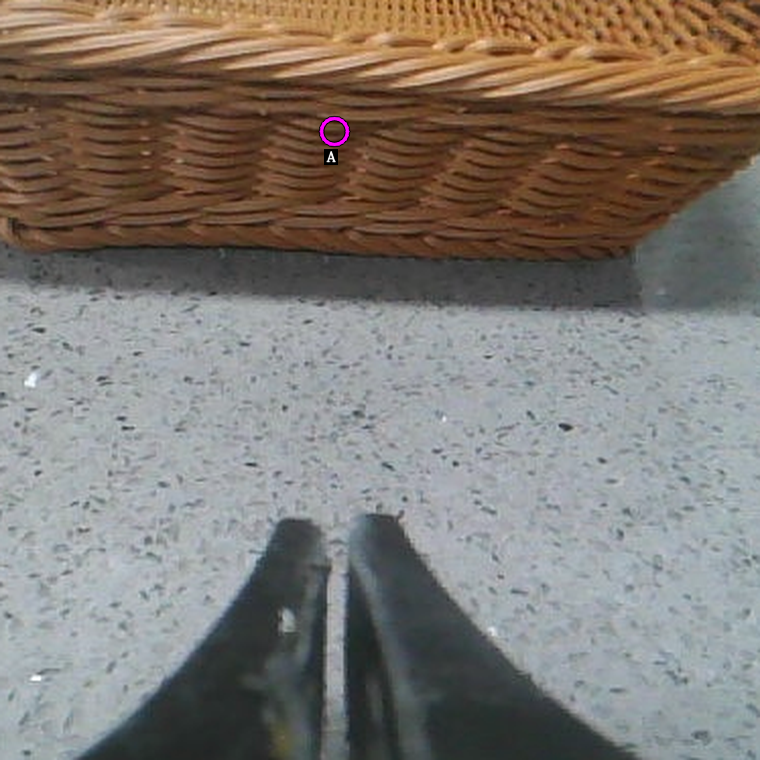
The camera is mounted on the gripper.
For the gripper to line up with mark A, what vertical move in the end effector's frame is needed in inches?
up: 1.6 inches

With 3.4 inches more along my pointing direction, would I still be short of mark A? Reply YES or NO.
YES

